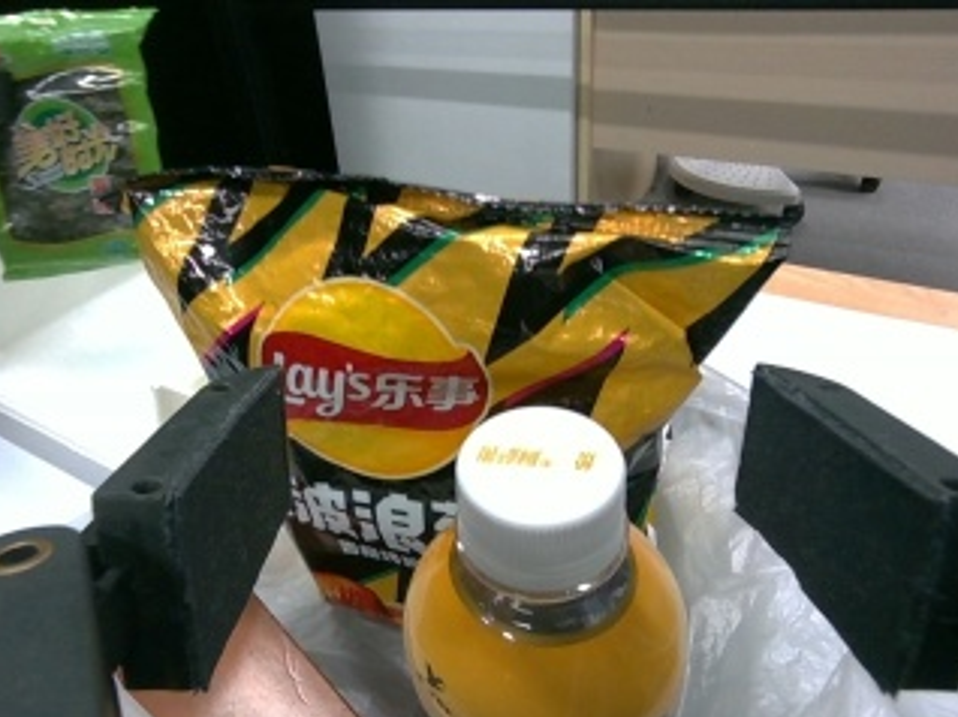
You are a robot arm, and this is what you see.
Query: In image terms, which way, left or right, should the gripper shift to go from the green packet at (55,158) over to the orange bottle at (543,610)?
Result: right
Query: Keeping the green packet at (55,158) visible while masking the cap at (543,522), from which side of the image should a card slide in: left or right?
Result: right
